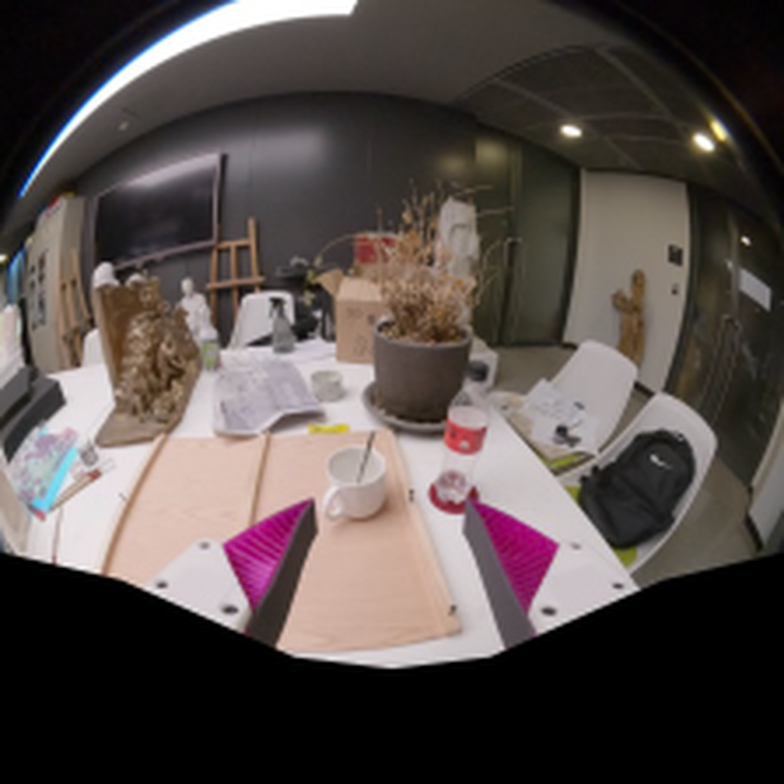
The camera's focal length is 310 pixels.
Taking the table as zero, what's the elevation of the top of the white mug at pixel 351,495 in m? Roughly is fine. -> 0.09
